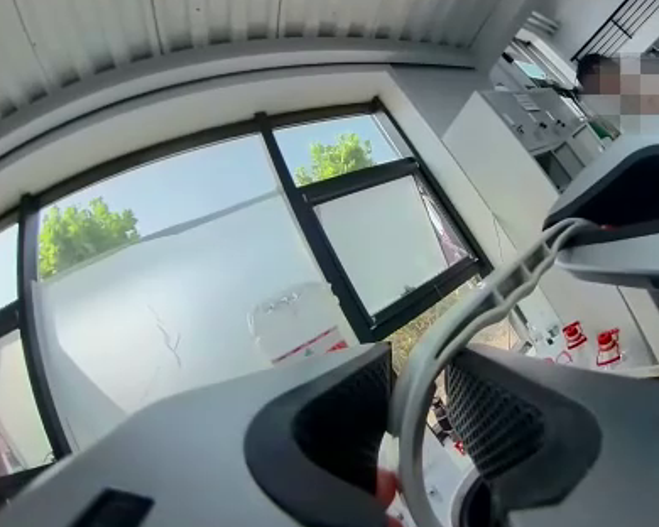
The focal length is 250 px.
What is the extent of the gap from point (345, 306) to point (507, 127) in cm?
120.7

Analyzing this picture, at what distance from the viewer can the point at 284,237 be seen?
1.44 meters

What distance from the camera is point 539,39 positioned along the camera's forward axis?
3320mm

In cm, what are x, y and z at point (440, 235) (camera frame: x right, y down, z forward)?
(71.6, -17.2, 155.4)

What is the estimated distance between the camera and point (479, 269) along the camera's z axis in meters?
1.46

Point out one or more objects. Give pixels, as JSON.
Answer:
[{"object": "strap", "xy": [511, 281]}]

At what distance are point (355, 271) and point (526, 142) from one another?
1.13 metres

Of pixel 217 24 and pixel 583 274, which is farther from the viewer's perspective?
pixel 217 24

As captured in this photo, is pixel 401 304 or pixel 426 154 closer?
pixel 401 304

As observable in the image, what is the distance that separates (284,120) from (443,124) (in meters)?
1.11

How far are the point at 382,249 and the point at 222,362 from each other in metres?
1.01

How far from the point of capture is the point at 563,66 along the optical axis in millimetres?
3157

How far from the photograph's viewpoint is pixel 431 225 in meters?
1.57

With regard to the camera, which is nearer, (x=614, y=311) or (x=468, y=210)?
(x=614, y=311)

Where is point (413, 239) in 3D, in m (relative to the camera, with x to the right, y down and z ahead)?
(0.510, -0.145, 1.514)

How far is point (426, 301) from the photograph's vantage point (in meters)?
1.35

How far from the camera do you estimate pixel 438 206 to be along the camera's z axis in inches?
61.80

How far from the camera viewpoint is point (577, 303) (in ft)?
3.01
